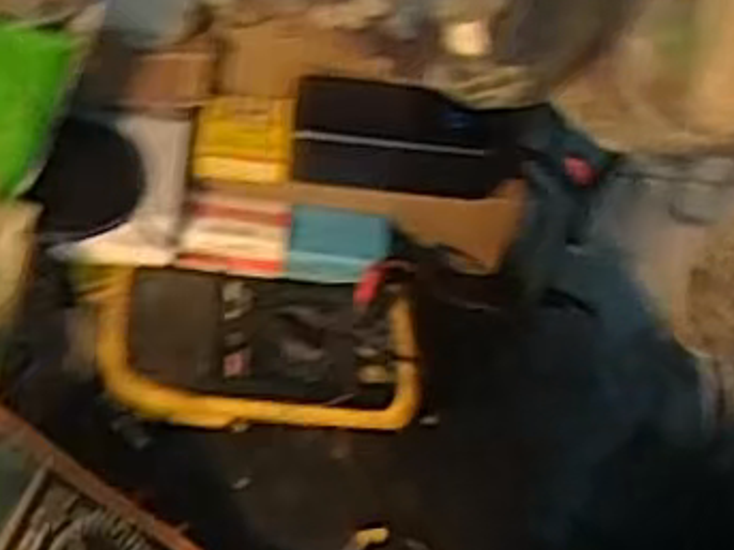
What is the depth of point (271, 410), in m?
0.722
